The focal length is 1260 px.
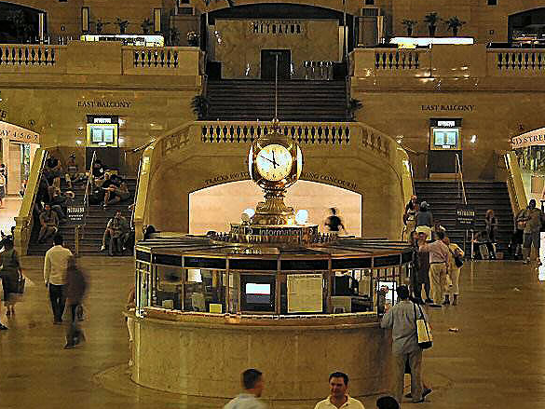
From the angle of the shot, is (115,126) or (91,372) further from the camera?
(115,126)

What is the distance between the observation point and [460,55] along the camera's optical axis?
3319cm

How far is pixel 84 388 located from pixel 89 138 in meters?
20.7

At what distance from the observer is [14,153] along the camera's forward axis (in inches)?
1750

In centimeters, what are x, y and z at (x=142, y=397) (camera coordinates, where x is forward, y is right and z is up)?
(1256, -130, -193)

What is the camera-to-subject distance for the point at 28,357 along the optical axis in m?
14.9

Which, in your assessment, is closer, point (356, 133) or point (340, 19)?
point (356, 133)

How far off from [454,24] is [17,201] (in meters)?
15.2

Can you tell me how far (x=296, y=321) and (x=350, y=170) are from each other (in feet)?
60.0

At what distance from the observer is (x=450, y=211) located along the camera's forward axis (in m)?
29.4

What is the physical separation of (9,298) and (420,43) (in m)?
22.2

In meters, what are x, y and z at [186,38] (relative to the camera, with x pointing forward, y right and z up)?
(38.58, -2.63, 5.09)

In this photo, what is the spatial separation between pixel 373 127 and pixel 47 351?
18980 mm

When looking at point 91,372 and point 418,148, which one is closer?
point 91,372

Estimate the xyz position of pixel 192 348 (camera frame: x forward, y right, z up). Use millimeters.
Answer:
(12539, -800, -1442)

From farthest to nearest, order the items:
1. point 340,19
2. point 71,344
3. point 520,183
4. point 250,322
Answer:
point 340,19, point 520,183, point 71,344, point 250,322

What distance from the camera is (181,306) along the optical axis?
41.6 feet

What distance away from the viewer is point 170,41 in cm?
3770

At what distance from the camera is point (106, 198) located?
29132 millimetres

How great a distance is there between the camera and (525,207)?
28.5m

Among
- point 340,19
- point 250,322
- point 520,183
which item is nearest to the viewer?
point 250,322

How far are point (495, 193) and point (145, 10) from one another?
43.9ft

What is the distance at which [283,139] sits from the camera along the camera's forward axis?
1351cm
